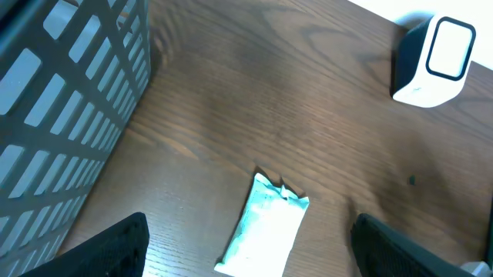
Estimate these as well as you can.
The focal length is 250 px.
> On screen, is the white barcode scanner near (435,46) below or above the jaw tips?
The white barcode scanner near (435,46) appears above the jaw tips in the photo.
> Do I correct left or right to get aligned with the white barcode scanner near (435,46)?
Going by the photo, right.
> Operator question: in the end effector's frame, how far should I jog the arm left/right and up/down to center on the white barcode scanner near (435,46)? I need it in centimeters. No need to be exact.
It's 28cm right and 3cm up in the gripper's frame.
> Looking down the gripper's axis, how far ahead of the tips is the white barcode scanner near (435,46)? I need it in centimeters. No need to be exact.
32cm forward.
